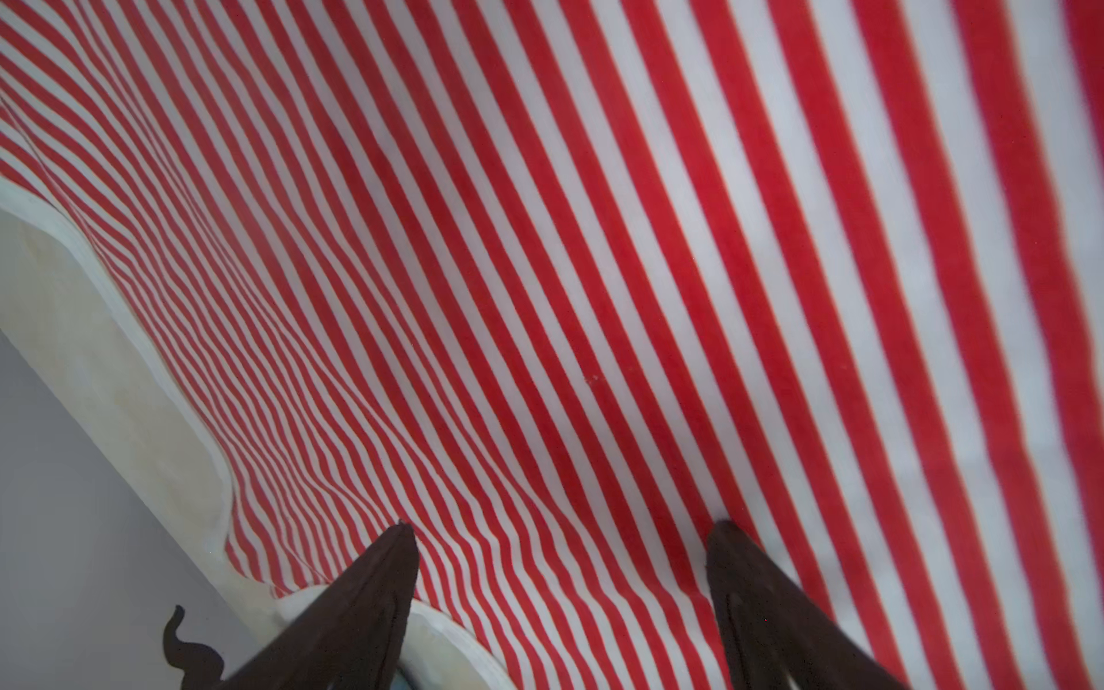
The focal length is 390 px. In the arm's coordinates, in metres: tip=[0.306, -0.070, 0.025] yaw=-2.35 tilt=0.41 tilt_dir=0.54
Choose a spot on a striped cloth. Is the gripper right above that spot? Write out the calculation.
Striped cloth: at (569, 279)
Where the gripper would land: (576, 506)
Error right in the image ≈ -0.003 m
Error up in the image ≈ 0.062 m
Image right, in the arm's axes = (cos(yaw), sin(yaw)) = (cos(-2.35), sin(-2.35)) = (-0.703, -0.711)
Image up, in the arm's axes = (-sin(yaw), cos(yaw)) = (0.711, -0.703)
Move = error right × image right + error up × image up = -0.003 × (-0.703, -0.711) + 0.062 × (0.711, -0.703) = (0.046, -0.041) m
Target = tip + move = (0.306, -0.070) + (0.046, -0.041) = (0.352, -0.111) m
Length of the move = √(0.046² + (-0.041)²) = 0.062 m
Lined up (within 0.02 m)? 0.062 ≥ 0.02, so no
